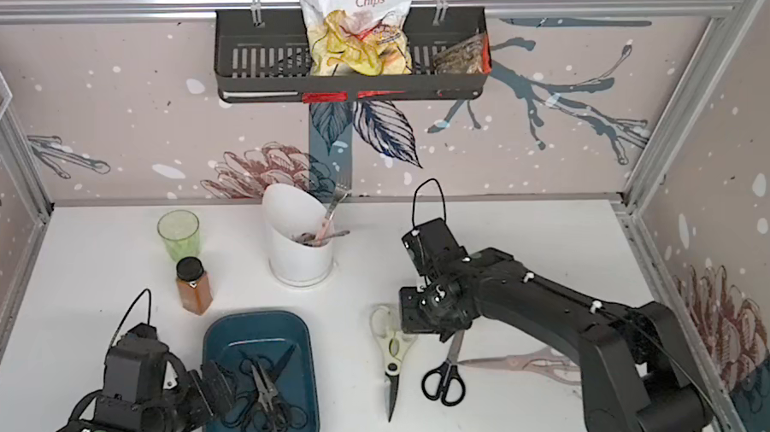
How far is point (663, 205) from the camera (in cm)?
123.4
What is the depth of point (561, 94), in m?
1.128
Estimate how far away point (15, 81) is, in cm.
106.7
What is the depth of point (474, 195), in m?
1.267
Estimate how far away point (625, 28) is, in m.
1.025
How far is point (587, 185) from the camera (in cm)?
124.9
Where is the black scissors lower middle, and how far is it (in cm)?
(244, 411), 93.8 cm
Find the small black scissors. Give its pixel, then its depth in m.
(278, 415), 0.924 m
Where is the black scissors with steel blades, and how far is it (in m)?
(446, 382), 0.969 m
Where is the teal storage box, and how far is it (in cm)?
(273, 419), 92.3 cm
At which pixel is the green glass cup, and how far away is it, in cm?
(179, 230), 110.8 cm
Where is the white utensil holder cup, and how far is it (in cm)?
(301, 249), 100.5 cm
